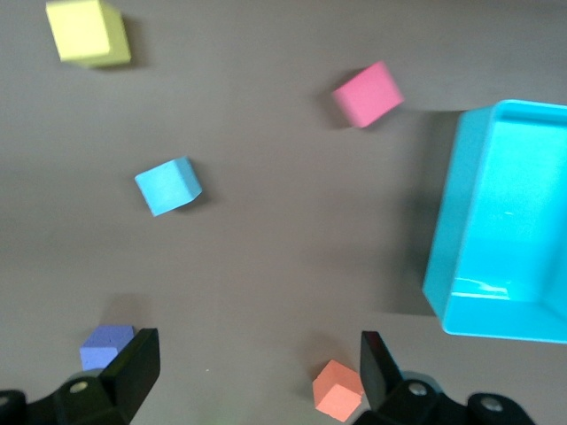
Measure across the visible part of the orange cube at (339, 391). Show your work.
True size ~ 8.4 cm
Edge pixels: (315, 379), (360, 403)
Apparent size = sqrt((360 - 315)**2 + (403 - 379)**2) = 51 px
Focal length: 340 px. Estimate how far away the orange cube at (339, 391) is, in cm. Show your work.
Distance from the camera = focal length * true size / apparent size = 340 * 8.4 / 51 = 56.0 cm
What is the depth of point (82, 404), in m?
0.097
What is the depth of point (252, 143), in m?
0.508
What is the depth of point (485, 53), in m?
0.479
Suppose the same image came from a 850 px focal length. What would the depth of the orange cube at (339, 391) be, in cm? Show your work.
Distance from the camera = focal length * true size / apparent size = 850 * 8.4 / 51 = 140.0 cm
